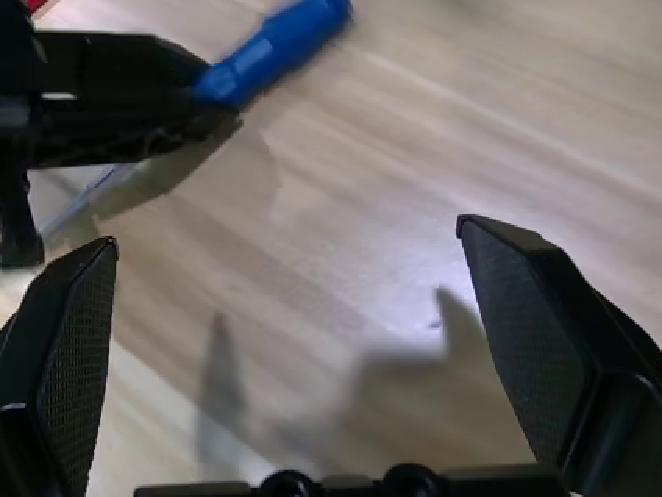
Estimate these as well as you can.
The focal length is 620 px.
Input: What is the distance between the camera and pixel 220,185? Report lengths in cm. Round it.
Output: 21 centimetres.
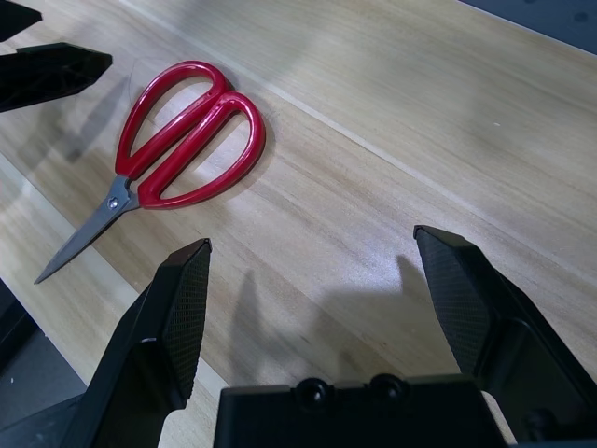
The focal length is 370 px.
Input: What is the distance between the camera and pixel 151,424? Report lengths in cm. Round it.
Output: 8 centimetres.
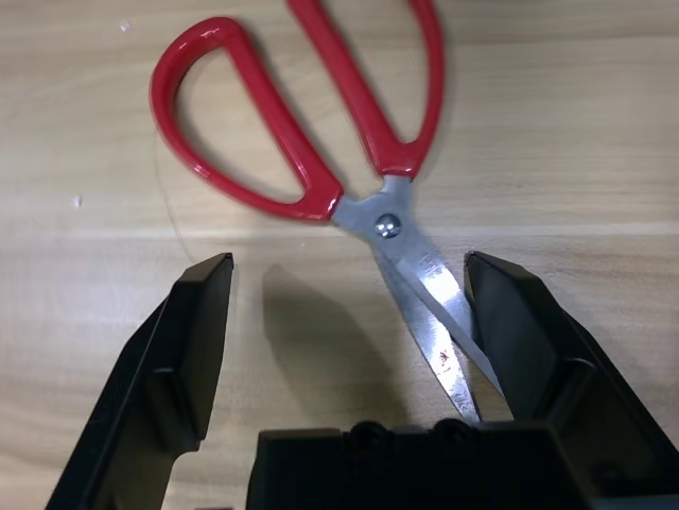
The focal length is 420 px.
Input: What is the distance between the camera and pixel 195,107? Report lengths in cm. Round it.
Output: 16 centimetres.
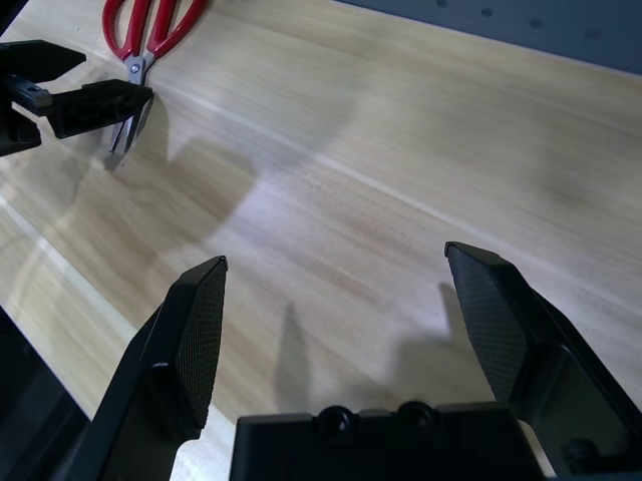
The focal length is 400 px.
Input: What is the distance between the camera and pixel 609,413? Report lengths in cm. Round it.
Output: 7 centimetres.
